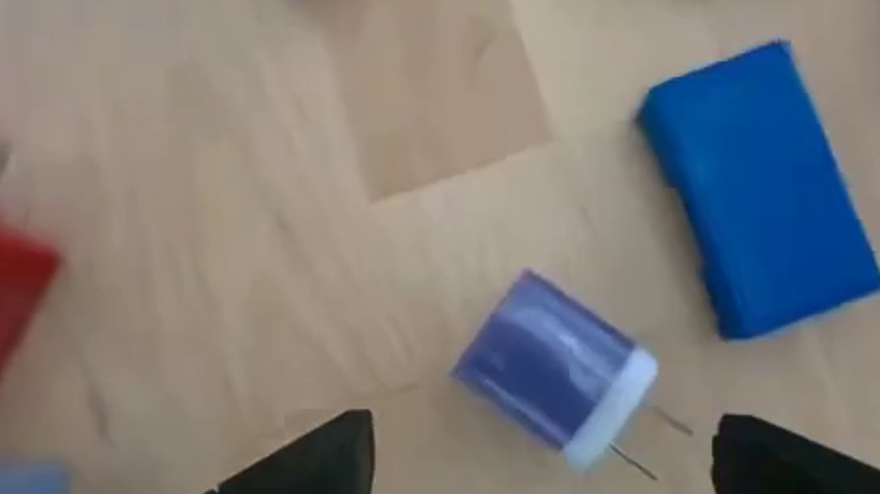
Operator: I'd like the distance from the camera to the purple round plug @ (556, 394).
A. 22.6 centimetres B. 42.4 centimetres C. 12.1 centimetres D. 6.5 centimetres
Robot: C
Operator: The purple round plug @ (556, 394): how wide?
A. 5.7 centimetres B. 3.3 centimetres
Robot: B
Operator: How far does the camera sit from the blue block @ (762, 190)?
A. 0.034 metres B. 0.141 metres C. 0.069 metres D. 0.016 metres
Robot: B
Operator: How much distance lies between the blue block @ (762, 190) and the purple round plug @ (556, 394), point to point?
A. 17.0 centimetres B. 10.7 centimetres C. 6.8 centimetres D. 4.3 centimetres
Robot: C
